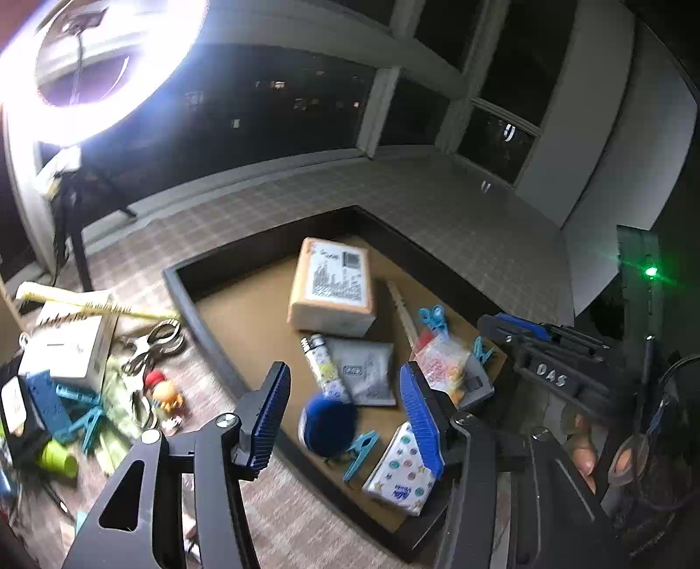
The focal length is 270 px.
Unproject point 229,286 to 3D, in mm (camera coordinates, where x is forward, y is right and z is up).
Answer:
(307, -141, 11)

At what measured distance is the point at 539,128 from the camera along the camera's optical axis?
2.833ft

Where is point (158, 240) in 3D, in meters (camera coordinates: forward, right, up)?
(0.346, -0.297, 0.088)

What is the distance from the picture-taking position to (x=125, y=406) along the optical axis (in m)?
0.18

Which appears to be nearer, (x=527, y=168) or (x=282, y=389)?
(x=282, y=389)

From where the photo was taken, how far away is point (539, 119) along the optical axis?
838 mm

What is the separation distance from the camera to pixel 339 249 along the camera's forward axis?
325 mm

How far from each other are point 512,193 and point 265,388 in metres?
1.46

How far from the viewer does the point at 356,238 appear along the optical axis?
1.458ft

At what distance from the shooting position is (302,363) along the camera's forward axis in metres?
0.27

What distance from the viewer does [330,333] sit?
28.8 centimetres

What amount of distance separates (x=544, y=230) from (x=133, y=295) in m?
1.26

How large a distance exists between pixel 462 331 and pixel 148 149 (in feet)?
1.96

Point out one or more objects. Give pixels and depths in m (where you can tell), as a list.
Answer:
- packets (440,366)
- blue round tape measure (328,427)
- dark-walled container (206,333): 0.210 m
- grey pouch (363,372): 0.265 m
- tissue pack (400,473): 0.184 m

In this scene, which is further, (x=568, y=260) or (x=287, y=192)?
(x=568, y=260)

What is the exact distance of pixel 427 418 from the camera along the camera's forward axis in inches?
3.16

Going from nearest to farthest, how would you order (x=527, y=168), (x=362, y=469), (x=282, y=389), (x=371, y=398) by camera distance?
1. (x=282, y=389)
2. (x=362, y=469)
3. (x=371, y=398)
4. (x=527, y=168)

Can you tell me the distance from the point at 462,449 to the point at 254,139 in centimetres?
63.2
